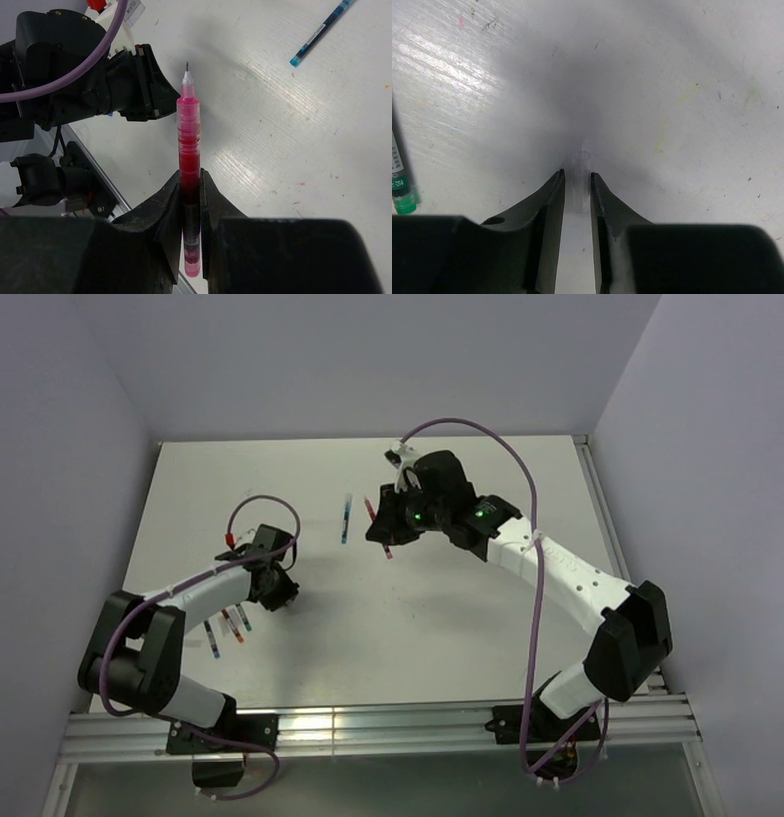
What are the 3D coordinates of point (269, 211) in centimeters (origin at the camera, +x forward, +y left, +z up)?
(34.0, -9.7, -9.3)

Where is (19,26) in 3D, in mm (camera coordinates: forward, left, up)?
(188, 143, 94)

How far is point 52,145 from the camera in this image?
60.4 cm

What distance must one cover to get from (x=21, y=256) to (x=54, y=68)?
0.705 feet

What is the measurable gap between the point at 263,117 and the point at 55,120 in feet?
0.86

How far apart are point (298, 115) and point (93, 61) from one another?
256mm

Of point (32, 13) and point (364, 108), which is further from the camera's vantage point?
point (364, 108)

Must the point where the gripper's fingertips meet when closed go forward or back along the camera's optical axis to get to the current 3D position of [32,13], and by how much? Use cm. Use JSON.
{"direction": "forward", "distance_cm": 3.9}

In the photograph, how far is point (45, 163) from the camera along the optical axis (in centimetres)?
43.0

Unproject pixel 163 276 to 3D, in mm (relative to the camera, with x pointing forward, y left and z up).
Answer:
(69, 11, -38)

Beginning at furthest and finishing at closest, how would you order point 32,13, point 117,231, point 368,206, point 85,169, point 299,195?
point 85,169 > point 299,195 > point 368,206 > point 32,13 > point 117,231

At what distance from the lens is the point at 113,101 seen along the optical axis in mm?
291

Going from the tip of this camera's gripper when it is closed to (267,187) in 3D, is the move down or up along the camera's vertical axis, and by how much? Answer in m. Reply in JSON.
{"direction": "down", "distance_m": 0.040}

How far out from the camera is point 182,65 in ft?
1.38

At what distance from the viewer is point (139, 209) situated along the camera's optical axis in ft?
0.29

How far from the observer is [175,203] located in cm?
9.9

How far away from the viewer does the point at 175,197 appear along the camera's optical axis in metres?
0.10

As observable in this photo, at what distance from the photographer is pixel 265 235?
0.03m

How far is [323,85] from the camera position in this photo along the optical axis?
30.9 centimetres

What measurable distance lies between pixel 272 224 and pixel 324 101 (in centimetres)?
32.0

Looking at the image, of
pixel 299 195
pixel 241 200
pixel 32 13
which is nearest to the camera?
pixel 32 13

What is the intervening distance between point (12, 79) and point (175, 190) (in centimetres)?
21.9

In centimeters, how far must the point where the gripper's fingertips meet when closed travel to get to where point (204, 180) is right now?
2.6

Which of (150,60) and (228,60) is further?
(228,60)

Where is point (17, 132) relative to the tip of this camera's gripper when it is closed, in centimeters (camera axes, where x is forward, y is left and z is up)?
(8.0, 17.1, 3.2)

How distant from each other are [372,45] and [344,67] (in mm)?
37
